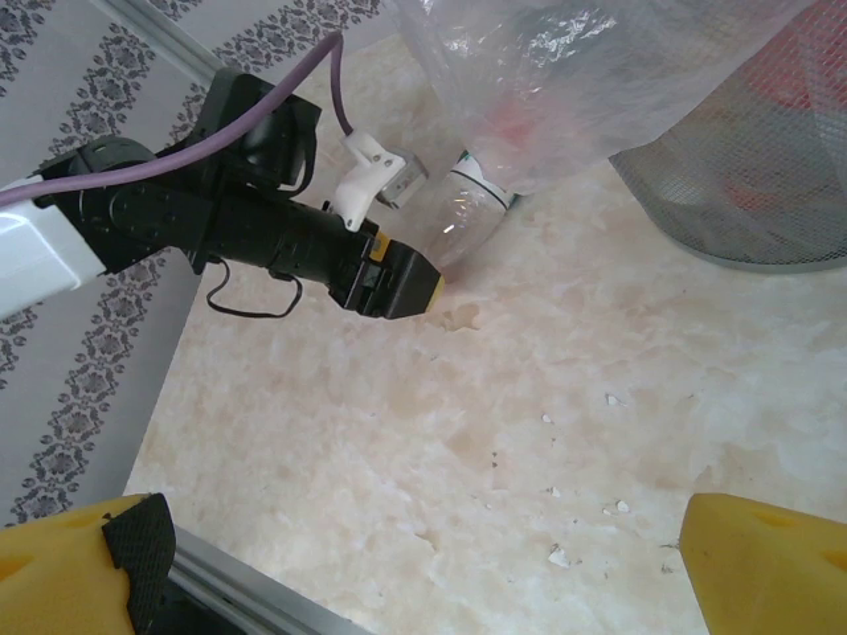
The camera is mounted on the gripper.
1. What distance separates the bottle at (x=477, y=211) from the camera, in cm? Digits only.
46.2
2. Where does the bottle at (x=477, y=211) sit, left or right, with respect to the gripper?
right
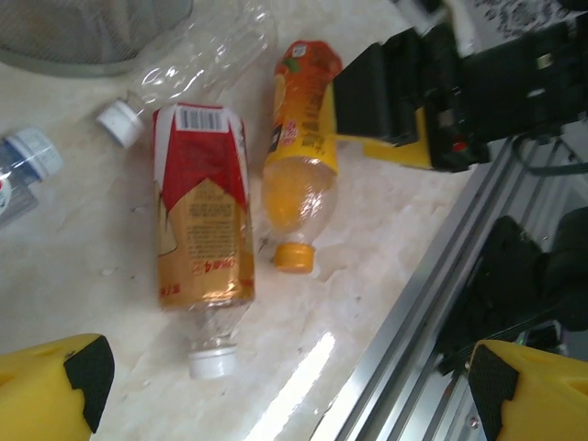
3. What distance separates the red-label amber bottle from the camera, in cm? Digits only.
22.6
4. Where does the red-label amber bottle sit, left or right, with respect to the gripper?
left
